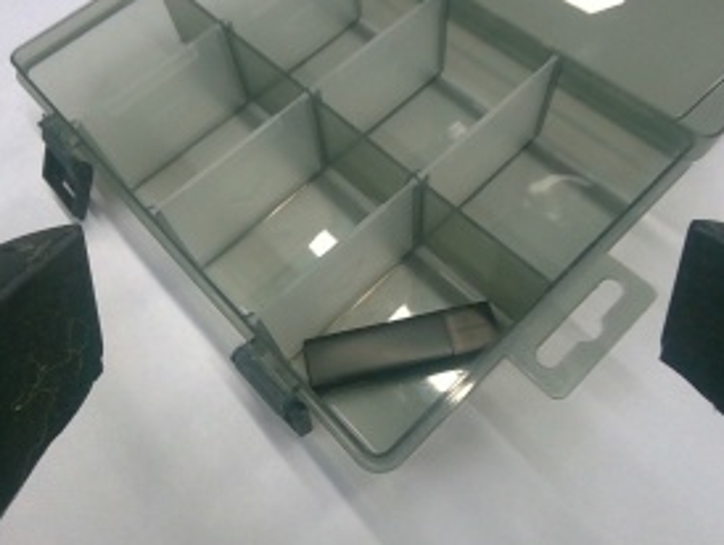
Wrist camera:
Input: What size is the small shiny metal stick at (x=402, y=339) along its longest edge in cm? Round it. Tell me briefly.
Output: Estimated 6 centimeters.
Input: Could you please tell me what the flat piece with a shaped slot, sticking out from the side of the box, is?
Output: It is a hanging tab.
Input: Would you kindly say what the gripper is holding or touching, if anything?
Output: Nothing
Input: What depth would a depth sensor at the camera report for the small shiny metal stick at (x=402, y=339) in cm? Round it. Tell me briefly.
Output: Looks like 18 centimeters.
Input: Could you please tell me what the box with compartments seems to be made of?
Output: It seems to be made of see-through, grey-tinted plastic.
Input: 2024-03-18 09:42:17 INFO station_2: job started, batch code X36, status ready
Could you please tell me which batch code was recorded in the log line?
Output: The batch code recorded was X36.
